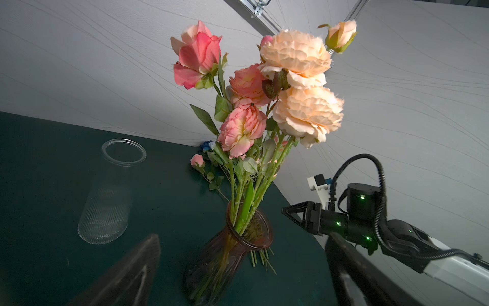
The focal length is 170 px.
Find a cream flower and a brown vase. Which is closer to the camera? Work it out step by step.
Cream flower: at (308, 115), depth ~ 17.4 cm
Brown vase: at (209, 273), depth ~ 32.3 cm
Depths: 17.4 < 32.3
Closer to the camera: cream flower
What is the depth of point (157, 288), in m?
0.34
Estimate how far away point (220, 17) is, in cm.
57.4
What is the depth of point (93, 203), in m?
0.31
